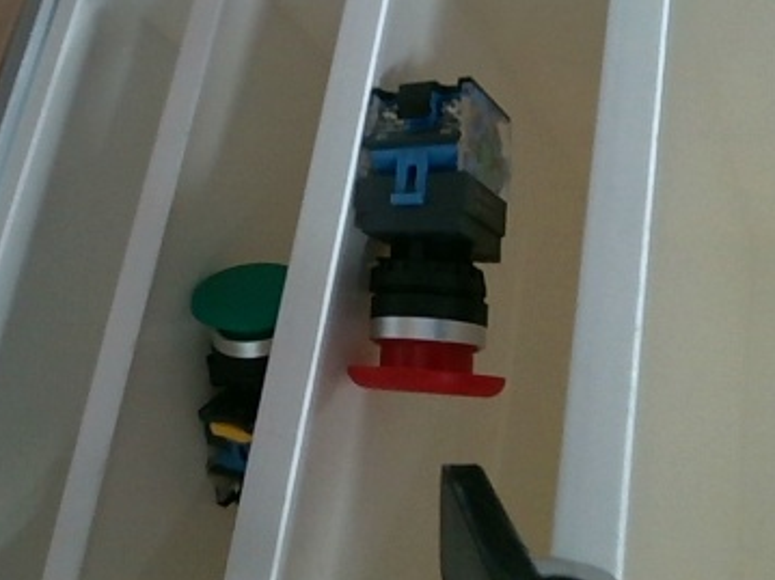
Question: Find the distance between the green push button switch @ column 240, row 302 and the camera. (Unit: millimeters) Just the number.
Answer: 256

